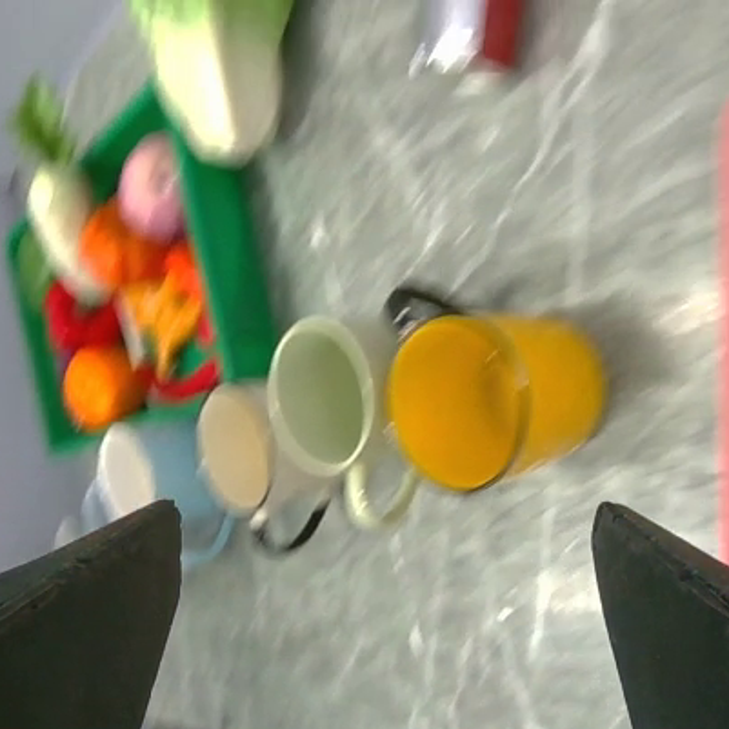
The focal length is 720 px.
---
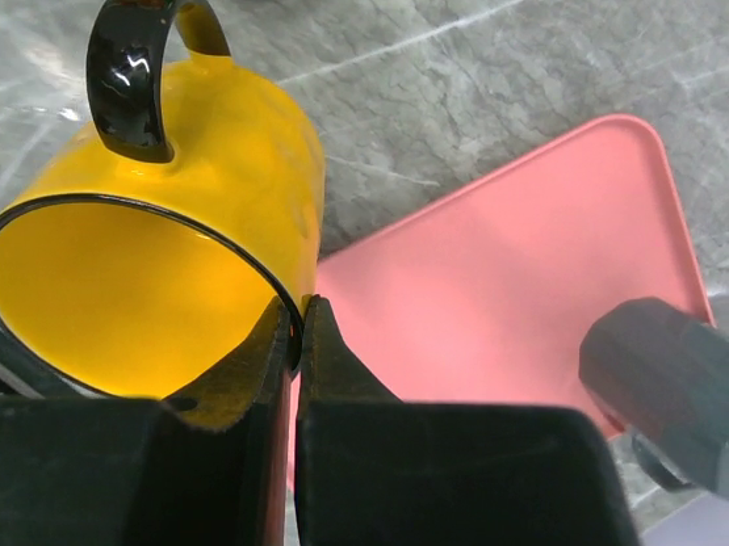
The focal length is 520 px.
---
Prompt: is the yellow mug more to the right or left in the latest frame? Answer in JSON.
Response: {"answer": "left"}

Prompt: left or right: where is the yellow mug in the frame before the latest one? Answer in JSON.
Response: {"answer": "right"}

